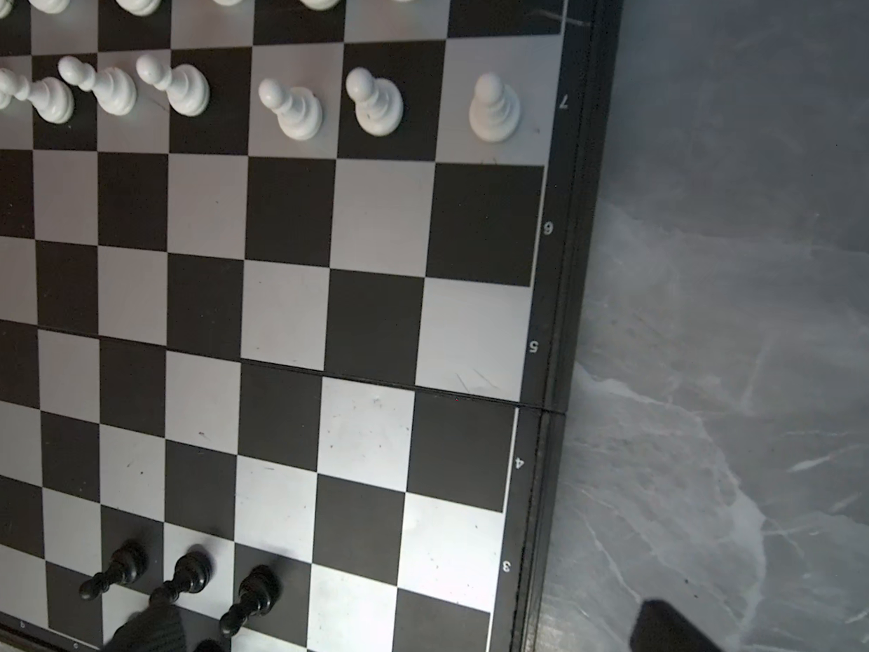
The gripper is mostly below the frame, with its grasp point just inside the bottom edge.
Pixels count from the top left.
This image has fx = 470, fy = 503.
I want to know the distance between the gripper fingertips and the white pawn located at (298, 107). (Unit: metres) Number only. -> 0.147
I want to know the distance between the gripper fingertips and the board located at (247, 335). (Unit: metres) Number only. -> 0.123
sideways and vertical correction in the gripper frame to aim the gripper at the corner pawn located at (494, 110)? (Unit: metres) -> right: 0.027 and up: 0.085
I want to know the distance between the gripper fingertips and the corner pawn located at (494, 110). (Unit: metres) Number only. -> 0.126
